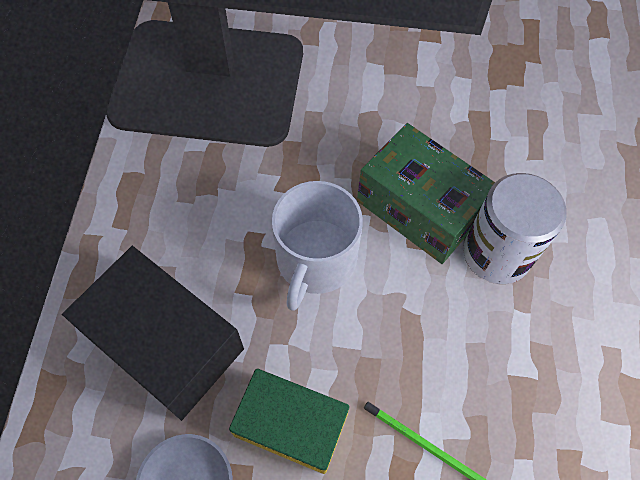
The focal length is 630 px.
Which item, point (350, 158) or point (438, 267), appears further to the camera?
point (350, 158)

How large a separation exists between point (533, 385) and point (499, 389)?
3.4 centimetres

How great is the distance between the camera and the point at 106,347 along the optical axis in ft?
1.858

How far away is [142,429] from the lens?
0.600 metres

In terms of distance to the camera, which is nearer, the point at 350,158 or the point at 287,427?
the point at 287,427

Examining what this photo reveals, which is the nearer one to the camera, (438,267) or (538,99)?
(438,267)

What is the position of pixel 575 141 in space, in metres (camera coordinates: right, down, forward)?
(0.303, -0.117, 0.748)

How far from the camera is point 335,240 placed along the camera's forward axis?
2.243ft

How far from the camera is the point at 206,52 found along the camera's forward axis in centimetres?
73.9

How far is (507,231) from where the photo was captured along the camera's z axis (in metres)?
0.573

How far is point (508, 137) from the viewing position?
74.9cm

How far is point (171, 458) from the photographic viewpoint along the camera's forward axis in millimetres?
583

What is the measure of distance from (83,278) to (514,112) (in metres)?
0.533

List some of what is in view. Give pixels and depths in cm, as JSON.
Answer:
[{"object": "monitor", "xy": [247, 71], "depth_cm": 77.6}, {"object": "sponge", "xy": [289, 420], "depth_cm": 57.0}]

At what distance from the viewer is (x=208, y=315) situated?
1.904 ft

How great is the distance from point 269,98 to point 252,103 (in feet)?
0.070

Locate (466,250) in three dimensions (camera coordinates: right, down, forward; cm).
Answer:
(15.5, 1.1, 66.6)

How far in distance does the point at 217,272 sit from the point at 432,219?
0.232 m
